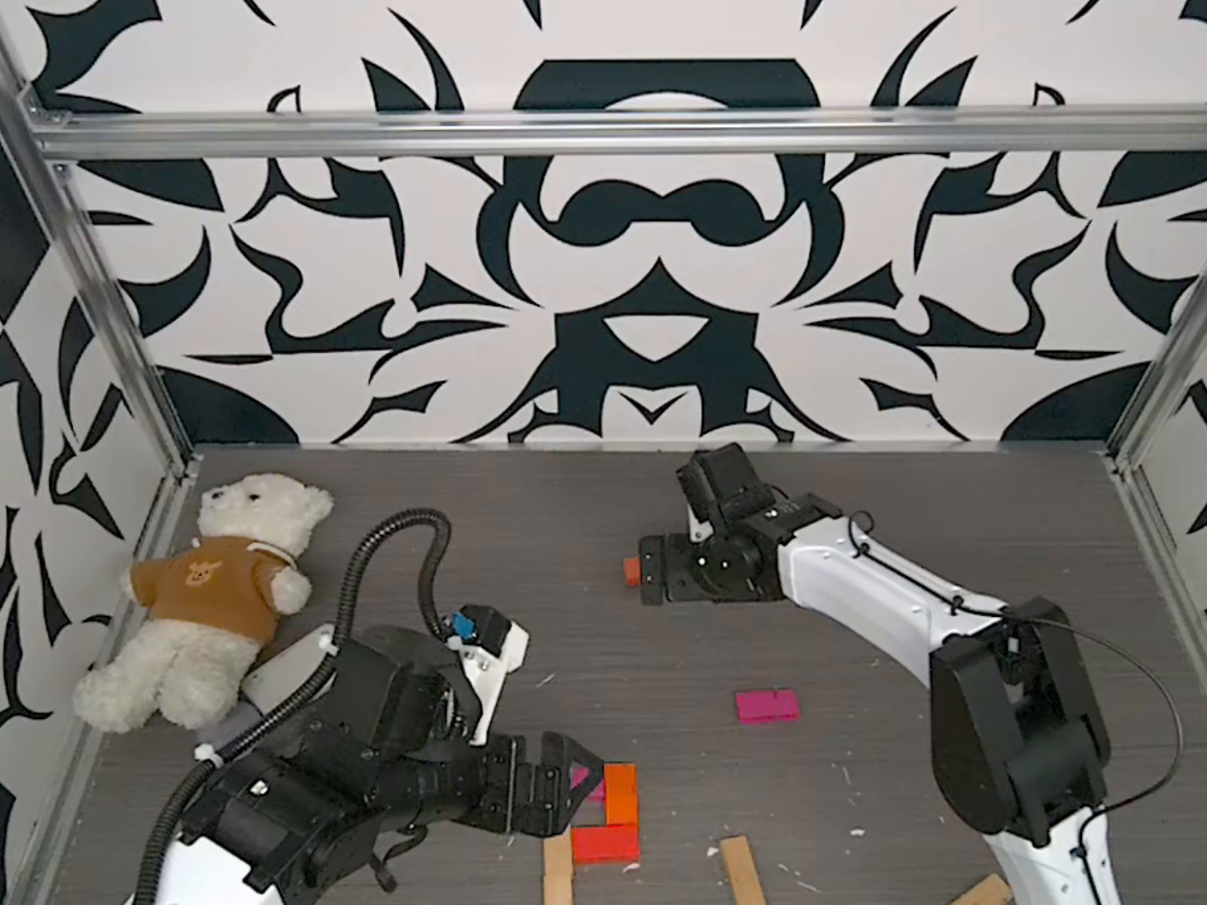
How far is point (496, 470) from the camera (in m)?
1.261
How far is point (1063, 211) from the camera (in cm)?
103.5
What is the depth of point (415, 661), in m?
0.579
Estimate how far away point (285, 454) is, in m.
1.241
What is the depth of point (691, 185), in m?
1.019
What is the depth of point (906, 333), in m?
1.162
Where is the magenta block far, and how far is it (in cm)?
(752, 705), 100.0 cm
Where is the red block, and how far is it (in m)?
(614, 843), 0.913 m
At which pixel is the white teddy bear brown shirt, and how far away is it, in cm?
(211, 604), 99.6 cm
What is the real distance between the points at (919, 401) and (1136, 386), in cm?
25.7
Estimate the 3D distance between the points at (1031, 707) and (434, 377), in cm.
79.4
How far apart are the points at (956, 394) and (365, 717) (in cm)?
91.1
